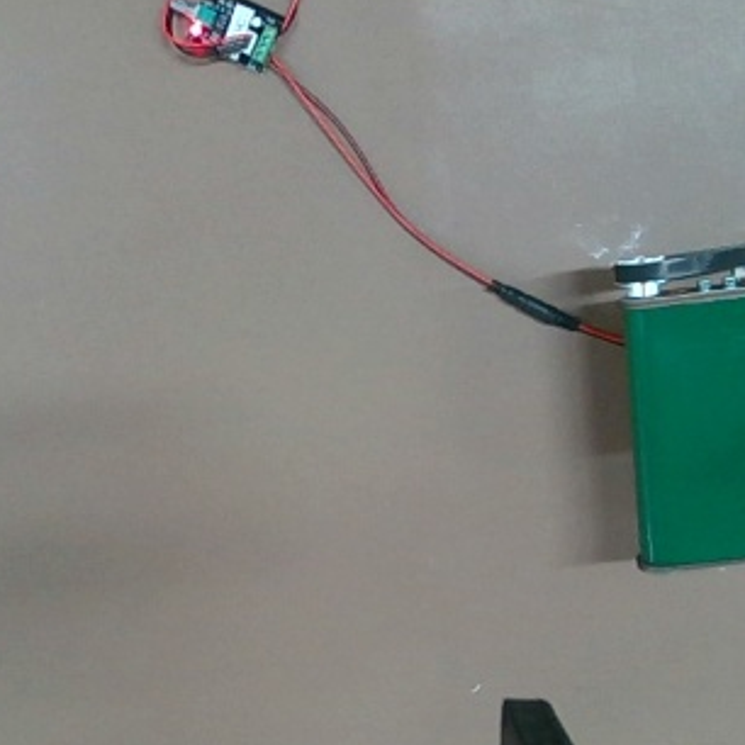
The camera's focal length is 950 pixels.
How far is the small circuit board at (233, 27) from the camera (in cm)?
54.9
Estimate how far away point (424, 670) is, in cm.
62.5
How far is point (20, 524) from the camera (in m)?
0.619
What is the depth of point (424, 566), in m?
0.613
